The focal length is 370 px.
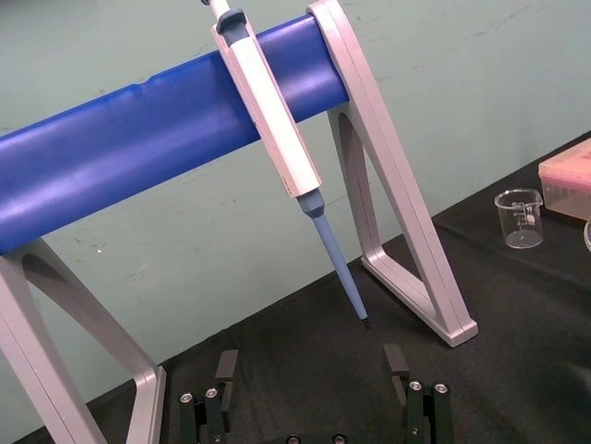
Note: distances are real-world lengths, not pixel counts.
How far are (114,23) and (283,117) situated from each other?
48.3 cm

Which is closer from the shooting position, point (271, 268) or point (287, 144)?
point (287, 144)

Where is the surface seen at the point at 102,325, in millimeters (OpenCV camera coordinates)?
(-178, 93, 330)

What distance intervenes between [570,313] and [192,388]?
0.33 m

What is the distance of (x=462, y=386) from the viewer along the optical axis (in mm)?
238

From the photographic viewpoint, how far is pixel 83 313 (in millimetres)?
318

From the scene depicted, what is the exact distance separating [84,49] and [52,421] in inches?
20.49

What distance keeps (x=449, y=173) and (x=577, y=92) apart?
373 millimetres

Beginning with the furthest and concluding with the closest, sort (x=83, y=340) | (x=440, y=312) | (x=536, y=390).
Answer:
1. (x=83, y=340)
2. (x=440, y=312)
3. (x=536, y=390)

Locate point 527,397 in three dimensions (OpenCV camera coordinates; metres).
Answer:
(0.136, 0.104, 0.215)

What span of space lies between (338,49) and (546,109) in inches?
30.92

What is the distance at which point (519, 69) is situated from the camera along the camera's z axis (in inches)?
30.27

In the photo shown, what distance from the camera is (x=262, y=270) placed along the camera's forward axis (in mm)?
706

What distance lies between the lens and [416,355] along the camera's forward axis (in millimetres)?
274

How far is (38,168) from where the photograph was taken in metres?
0.25

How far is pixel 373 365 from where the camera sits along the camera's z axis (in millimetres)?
287

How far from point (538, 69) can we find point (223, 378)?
0.92 meters

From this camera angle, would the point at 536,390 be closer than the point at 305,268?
Yes

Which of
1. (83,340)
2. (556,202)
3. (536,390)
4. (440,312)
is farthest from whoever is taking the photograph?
(83,340)

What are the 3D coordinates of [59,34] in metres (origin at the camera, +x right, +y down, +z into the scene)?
(-0.352, -0.276, 0.534)

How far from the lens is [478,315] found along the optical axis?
28.5 cm

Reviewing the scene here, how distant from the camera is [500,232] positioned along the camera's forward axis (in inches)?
14.31

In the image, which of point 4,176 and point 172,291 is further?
point 172,291
